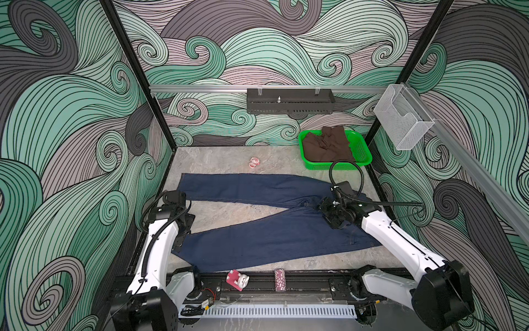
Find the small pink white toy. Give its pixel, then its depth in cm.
(254, 161), 113.1 cm
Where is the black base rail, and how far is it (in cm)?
(213, 284), 75.0 cm
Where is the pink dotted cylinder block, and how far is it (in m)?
(280, 276), 0.747 m
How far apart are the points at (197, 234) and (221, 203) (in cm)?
18.1
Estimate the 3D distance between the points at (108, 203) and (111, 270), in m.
0.25
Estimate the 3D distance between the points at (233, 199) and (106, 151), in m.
0.56
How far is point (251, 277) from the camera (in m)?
0.79
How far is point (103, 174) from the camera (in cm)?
72.7
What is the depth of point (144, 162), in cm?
98.3
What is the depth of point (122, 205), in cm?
82.3
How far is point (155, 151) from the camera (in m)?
1.09
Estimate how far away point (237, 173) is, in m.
1.12
